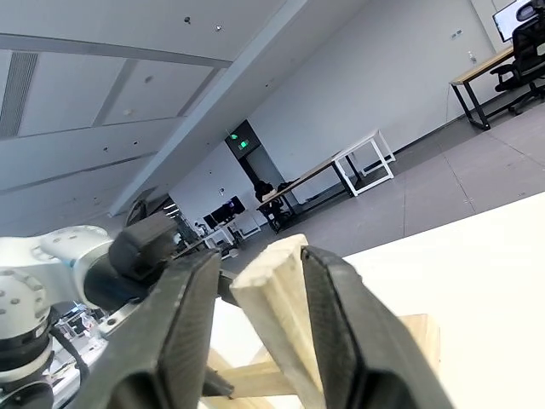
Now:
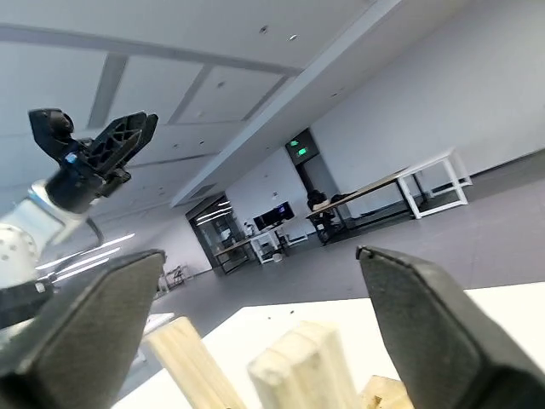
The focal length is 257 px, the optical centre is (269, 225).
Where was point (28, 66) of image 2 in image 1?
out of view
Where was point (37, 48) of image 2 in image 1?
out of view
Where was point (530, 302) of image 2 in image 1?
[445, 235]
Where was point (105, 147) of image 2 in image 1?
moved
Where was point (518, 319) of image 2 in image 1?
[438, 249]
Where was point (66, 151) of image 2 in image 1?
moved
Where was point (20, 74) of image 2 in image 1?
out of view
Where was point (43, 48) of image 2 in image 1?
out of view
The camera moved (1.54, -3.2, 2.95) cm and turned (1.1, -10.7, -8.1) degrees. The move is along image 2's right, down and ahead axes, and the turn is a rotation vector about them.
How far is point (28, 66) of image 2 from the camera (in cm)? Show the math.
In image 1: out of view, so can't triangulate
Depth ≈ 148.4 cm
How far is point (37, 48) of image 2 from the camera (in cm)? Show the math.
In image 1: out of view, so can't triangulate
Depth ≈ 141.4 cm
